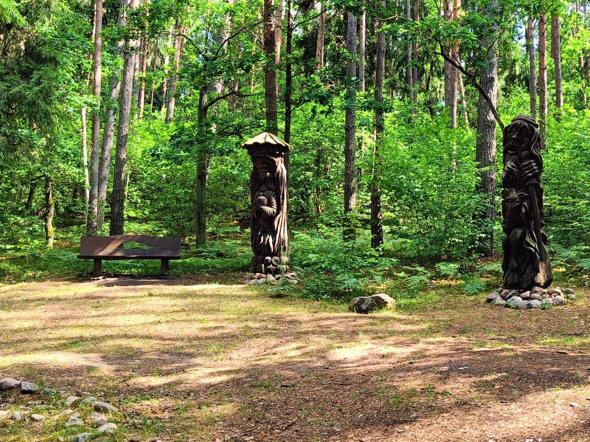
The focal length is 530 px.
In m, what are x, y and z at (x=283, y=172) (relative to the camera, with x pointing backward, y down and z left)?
(-11.55, -1.05, 0.21)

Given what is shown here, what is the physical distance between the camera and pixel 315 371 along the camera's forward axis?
17.0 feet

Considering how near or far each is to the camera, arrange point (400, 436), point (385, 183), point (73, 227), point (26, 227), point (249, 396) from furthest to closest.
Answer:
point (73, 227) > point (26, 227) > point (385, 183) > point (249, 396) > point (400, 436)

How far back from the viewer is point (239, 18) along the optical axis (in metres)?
18.1

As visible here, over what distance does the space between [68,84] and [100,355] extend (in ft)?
34.8

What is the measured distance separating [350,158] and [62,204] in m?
12.9

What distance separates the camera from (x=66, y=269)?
46.8 ft

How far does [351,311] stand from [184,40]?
23.7 m

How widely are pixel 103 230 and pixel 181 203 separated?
121 inches

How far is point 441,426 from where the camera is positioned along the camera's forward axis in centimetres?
352

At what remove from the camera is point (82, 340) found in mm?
7048

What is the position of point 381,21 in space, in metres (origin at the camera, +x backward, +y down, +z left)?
(-15.56, -6.00, -2.61)

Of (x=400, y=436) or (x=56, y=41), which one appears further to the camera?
(x=56, y=41)

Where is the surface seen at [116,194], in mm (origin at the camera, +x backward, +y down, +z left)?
(-14763, -717, 4586)

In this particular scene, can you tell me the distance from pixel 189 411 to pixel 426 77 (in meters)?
24.1

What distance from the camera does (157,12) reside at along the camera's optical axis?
12719 mm

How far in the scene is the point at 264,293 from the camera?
1003 cm

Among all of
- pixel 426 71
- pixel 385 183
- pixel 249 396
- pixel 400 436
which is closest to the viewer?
pixel 400 436

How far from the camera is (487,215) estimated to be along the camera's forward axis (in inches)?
455

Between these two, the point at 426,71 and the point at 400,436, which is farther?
the point at 426,71

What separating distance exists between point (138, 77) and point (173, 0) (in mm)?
3118

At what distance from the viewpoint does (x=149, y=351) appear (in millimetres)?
6416

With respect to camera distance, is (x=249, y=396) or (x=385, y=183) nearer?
(x=249, y=396)
